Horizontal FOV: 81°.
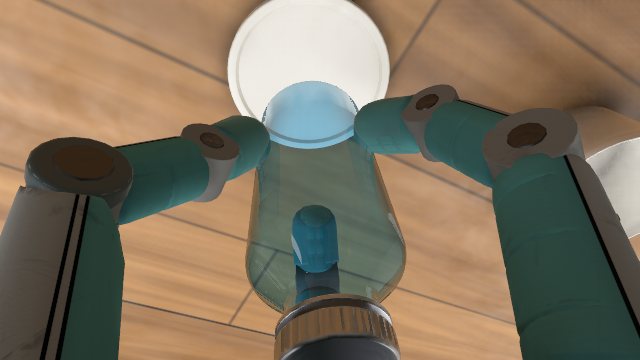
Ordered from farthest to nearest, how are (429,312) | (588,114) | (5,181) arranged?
(429,312)
(5,181)
(588,114)

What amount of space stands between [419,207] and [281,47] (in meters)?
0.18

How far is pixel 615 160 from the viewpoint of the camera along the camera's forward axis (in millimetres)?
302

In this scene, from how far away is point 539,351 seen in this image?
0.204 feet

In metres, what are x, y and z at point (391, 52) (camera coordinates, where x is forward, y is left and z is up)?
(0.242, -0.046, 0.083)

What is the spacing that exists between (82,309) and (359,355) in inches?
2.33

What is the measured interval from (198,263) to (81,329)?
0.30 metres

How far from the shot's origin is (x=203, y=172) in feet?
0.38

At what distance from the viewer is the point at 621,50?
25.1 centimetres

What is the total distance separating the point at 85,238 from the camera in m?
0.07

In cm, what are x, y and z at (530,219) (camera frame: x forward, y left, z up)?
(7.6, -4.3, -0.8)

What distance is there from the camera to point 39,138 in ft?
0.86

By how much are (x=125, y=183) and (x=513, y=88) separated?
259mm

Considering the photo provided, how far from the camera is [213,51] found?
0.23m

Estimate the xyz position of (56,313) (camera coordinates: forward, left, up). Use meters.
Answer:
(0.062, 0.044, -0.022)

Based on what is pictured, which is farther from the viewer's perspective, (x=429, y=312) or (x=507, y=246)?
(x=429, y=312)

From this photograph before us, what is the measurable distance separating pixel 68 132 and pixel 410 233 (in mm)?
283

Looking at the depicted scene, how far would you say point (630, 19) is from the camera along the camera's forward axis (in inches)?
9.42

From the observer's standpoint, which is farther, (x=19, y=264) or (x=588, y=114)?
(x=588, y=114)

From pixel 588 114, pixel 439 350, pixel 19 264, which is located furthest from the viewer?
pixel 439 350

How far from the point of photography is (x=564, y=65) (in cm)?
25.5

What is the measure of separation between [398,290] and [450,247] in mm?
75

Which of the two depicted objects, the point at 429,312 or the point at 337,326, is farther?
the point at 429,312
